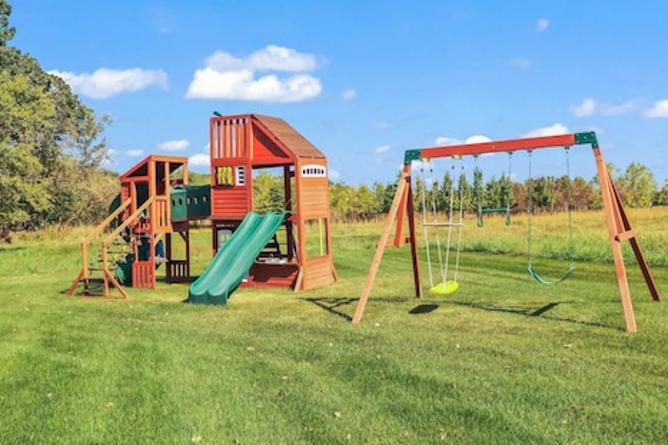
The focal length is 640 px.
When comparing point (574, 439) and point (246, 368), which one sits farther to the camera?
point (246, 368)

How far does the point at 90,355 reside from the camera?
29.3 ft

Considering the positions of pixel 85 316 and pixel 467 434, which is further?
pixel 85 316

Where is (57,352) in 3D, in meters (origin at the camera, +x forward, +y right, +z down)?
(9.17, -4.02, 1.89)

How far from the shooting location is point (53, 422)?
20.6 ft

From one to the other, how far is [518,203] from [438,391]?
60476mm

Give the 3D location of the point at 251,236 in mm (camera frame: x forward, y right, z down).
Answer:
(15882, -2072, 354)

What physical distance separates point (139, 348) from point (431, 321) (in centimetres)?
477

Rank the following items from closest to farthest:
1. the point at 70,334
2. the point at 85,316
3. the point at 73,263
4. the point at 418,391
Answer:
the point at 418,391 → the point at 70,334 → the point at 85,316 → the point at 73,263

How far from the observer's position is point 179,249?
29.2 meters

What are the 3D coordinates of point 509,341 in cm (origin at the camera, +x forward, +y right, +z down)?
(930, 248, 168)

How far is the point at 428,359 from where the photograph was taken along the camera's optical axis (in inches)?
326

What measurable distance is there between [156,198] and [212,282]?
165 inches

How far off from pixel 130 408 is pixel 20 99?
1268 inches

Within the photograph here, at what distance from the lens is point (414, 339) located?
9489 mm

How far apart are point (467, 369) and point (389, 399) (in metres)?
1.44

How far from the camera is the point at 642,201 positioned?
68.9 m

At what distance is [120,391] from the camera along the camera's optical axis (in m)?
7.21

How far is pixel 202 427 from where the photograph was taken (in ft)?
20.0

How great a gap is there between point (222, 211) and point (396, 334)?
8.68 meters

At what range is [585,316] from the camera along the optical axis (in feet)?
35.9

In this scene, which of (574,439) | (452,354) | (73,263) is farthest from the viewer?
(73,263)

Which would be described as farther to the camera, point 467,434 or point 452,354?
point 452,354
